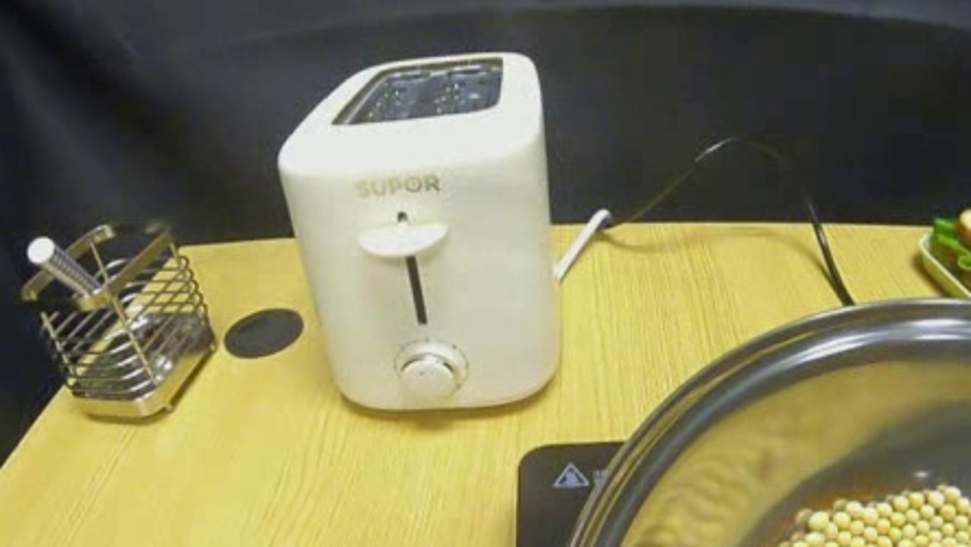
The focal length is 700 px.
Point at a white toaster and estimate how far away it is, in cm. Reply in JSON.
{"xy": [410, 160], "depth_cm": 27.2}
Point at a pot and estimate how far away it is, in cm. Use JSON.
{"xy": [886, 397], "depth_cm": 20.8}
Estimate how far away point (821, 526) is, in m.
0.21
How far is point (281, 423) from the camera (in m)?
0.36
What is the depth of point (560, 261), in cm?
48.0
